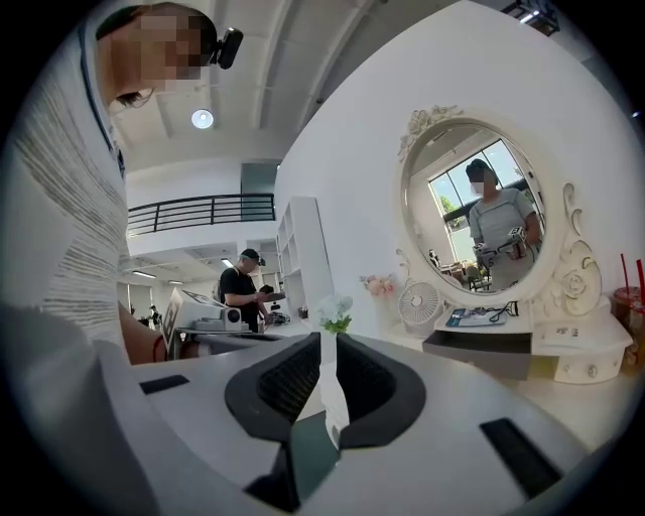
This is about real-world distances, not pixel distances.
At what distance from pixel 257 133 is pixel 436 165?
5351 mm

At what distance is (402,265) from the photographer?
0.589 meters

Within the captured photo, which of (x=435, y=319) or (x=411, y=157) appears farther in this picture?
(x=411, y=157)

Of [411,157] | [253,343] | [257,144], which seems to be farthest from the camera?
[257,144]

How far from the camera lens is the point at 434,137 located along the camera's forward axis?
15.89 inches

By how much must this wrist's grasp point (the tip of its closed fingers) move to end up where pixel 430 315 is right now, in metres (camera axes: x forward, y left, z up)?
(0.276, -0.320, -0.114)

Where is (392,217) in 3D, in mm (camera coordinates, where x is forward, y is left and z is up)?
(657, -312, 197)

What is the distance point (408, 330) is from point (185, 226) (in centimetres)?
427.4

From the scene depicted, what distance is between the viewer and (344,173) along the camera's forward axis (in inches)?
37.56

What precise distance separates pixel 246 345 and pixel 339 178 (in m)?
1.126

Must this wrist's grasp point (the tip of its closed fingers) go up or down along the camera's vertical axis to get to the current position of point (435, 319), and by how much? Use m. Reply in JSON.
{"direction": "down", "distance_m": 0.127}

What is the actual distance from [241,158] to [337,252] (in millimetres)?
4238

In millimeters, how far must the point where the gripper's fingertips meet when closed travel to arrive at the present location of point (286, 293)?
1885

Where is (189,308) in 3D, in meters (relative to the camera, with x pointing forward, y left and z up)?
(0.133, 0.151, -0.055)

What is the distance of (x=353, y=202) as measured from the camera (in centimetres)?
90.9

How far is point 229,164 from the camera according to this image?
3.536 meters

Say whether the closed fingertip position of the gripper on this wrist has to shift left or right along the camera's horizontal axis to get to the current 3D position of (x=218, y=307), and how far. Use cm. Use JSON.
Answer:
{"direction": "left", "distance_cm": 13.5}

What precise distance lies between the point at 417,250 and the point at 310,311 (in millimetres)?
907

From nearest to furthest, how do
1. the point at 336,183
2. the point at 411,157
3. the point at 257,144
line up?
the point at 411,157 → the point at 336,183 → the point at 257,144

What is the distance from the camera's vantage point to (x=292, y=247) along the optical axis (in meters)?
1.358

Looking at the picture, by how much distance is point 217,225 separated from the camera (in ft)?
9.883

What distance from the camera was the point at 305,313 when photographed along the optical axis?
156.9cm

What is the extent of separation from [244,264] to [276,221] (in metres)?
2.410

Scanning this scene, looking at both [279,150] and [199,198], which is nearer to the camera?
[199,198]

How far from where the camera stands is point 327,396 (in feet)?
1.203

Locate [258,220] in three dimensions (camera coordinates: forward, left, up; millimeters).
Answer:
(3443, 1614, 954)

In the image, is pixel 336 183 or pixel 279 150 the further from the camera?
pixel 279 150
